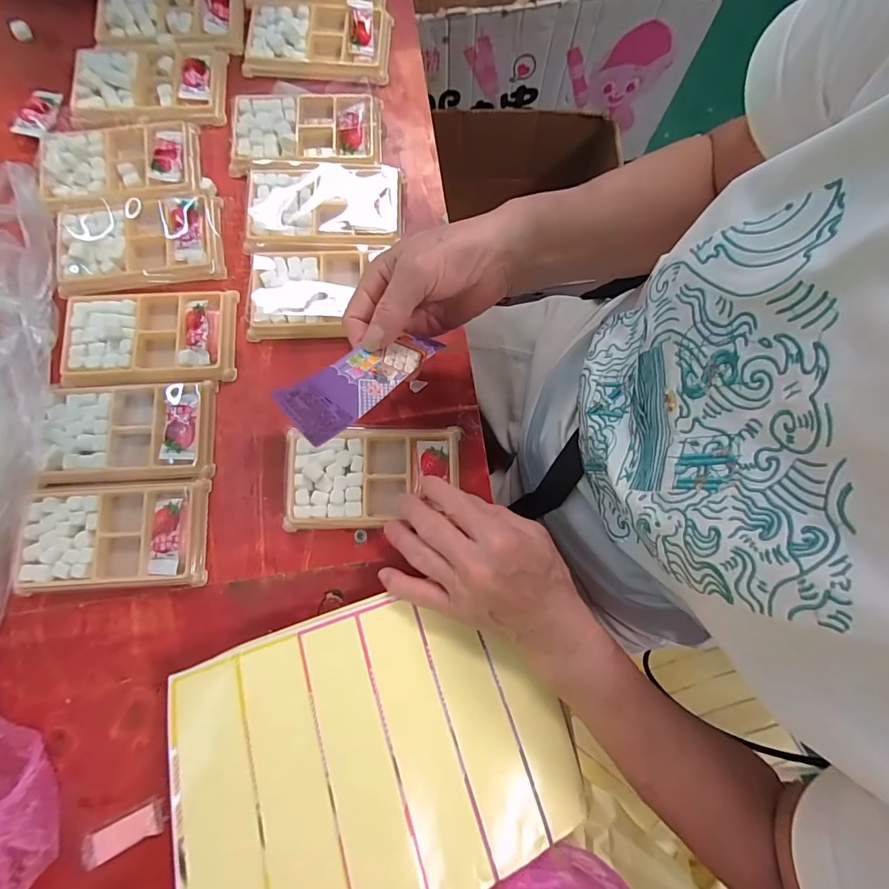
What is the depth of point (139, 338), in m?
0.36
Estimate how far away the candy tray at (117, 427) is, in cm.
35.3
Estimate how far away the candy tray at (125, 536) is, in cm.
33.8
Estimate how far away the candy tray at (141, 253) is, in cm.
38.1
